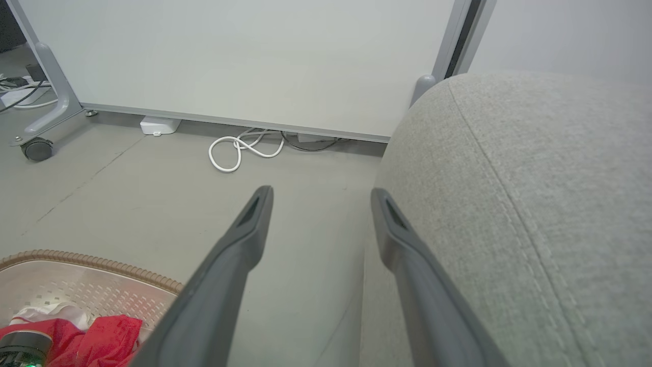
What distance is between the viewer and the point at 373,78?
0.549 m

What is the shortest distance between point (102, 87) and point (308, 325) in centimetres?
79.7

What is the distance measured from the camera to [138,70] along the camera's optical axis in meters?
0.606

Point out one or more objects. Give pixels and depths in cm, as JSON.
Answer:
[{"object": "floor", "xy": [127, 193], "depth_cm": 55.3}]

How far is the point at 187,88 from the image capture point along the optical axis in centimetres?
62.3

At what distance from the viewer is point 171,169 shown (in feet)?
2.031

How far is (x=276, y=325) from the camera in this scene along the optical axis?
37.8 cm

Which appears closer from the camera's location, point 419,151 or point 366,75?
point 419,151

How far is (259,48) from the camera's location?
53.8cm

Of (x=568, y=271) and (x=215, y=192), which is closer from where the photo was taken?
(x=568, y=271)

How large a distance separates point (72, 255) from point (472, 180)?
0.403 meters

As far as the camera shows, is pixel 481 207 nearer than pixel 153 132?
Yes

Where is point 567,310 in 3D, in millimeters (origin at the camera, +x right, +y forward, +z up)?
(84, 81, -44)

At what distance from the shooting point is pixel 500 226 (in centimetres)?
11.6

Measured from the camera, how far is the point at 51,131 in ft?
2.334

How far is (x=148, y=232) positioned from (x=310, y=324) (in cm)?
36.0

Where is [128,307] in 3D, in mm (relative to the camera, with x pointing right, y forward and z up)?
(-253, 314, -163)

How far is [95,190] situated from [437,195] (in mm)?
712
